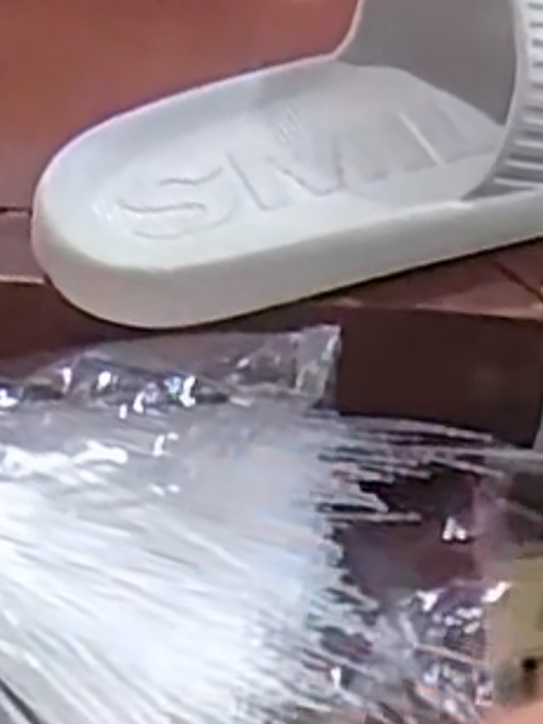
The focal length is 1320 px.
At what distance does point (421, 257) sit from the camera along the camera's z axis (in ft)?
1.341

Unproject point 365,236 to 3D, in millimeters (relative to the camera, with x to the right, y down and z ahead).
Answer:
(29, -38, 399)

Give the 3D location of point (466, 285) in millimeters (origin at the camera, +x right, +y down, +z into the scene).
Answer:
(61, -24, 410)

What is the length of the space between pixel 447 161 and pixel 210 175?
3.11 inches

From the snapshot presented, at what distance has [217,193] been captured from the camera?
1.368 feet

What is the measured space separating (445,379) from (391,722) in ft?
0.345

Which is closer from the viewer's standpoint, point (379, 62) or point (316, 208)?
point (316, 208)

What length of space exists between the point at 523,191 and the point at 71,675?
0.655ft

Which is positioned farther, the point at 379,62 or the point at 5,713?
the point at 379,62

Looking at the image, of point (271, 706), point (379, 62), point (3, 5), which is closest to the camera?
point (271, 706)

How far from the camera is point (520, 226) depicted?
41.3 cm

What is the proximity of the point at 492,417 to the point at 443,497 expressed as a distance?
3.0cm

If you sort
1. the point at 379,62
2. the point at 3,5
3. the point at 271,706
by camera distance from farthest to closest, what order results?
the point at 3,5, the point at 379,62, the point at 271,706

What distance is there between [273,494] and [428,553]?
0.052 m

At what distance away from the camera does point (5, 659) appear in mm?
399

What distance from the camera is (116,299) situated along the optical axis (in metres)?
0.397

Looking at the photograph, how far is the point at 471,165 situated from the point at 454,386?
74 millimetres

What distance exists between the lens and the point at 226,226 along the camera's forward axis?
16.03 inches

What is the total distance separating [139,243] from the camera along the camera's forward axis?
0.401 m

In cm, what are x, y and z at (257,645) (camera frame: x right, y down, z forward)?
(-0.4, 8.4, 39.6)

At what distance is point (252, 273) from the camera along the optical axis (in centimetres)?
39.5

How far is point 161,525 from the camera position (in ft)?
1.339

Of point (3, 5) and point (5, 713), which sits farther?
point (3, 5)
